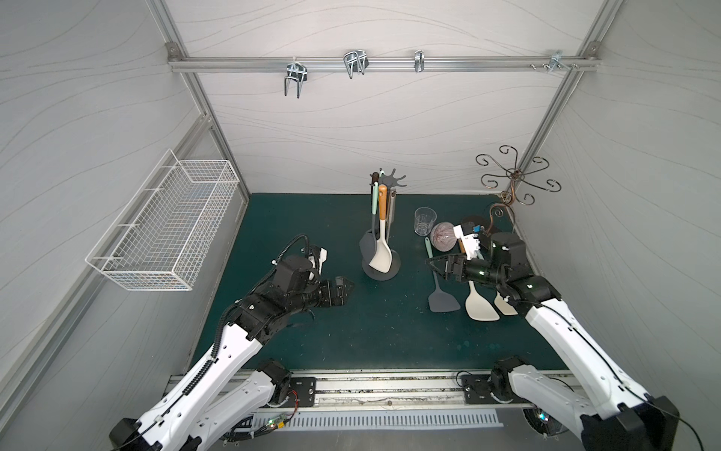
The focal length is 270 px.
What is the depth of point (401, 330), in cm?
86.0
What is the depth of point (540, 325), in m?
0.511
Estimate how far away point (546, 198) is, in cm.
79.9
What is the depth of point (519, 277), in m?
0.586
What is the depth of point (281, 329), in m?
0.521
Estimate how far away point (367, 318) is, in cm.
89.0
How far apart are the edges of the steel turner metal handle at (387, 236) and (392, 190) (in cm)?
17.5
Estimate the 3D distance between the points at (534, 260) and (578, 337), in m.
0.687
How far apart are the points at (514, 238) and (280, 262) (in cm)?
49.1
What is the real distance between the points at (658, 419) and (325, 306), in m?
0.582
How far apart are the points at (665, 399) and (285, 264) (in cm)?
63.4
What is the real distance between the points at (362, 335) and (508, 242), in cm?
52.2
